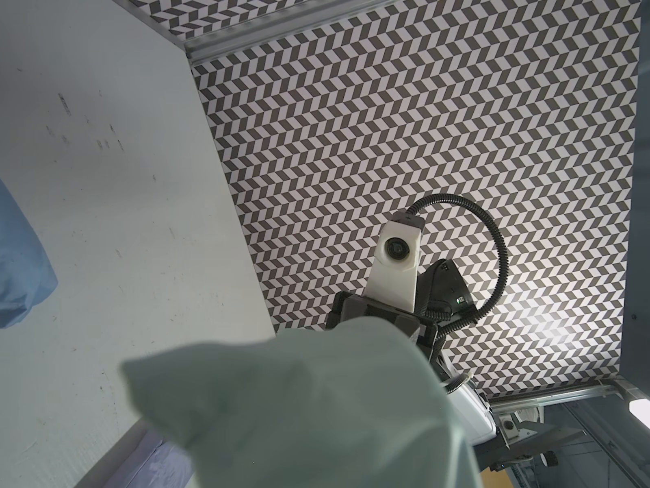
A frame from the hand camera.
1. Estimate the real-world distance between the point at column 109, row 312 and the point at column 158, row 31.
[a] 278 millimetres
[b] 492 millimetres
b
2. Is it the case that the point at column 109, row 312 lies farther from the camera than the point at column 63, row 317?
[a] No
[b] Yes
b
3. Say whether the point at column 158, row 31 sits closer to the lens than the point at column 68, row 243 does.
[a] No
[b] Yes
a
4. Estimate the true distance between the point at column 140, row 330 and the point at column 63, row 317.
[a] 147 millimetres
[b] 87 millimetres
b
